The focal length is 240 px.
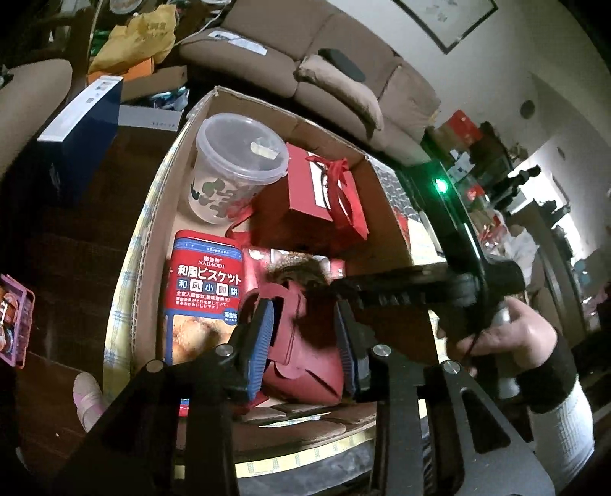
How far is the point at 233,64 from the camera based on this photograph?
778mm

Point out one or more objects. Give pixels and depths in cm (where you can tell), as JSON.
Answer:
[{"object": "small red paper box", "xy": [306, 355], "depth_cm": 17.6}, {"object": "biscuit pack", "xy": [202, 301], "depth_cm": 17.3}, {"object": "plastic tub", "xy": [236, 168], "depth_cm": 21.5}, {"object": "ribboned gift box", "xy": [321, 198], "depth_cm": 28.7}, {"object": "cardboard box", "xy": [152, 214]}]

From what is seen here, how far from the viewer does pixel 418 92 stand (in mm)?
1438

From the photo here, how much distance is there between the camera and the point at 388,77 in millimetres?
1393

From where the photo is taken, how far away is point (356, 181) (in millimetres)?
358

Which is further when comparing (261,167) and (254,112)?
(254,112)

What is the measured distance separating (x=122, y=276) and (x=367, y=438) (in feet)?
1.26

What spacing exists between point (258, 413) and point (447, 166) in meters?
2.10

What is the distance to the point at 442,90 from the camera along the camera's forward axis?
1.65 m

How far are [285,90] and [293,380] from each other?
114.5 centimetres

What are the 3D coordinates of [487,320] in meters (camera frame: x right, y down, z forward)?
(0.126, 0.051, 0.120)

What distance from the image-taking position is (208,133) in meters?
0.22

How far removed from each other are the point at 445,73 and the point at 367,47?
94.9 cm

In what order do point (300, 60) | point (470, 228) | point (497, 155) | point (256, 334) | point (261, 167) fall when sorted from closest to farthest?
point (256, 334)
point (470, 228)
point (261, 167)
point (300, 60)
point (497, 155)

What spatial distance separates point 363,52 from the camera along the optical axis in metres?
1.23

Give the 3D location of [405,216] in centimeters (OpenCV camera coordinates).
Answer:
(31.6, -9.2, 68.1)

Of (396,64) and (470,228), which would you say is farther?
(396,64)

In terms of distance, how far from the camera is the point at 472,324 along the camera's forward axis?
13.7 cm
